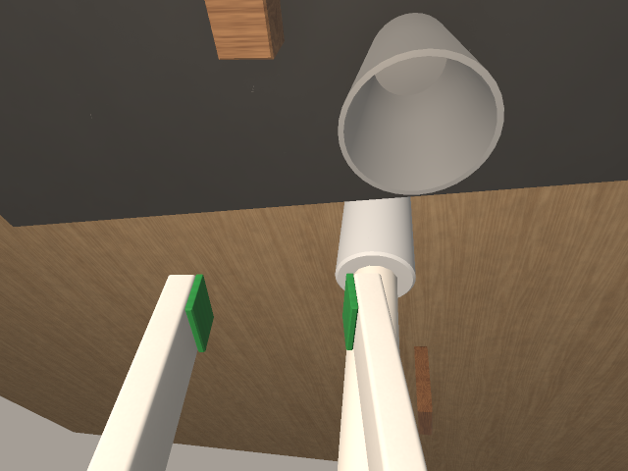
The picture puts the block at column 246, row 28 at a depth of 9 in.
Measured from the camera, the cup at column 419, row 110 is 10 in away.
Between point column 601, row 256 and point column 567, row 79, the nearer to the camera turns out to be point column 567, row 79.
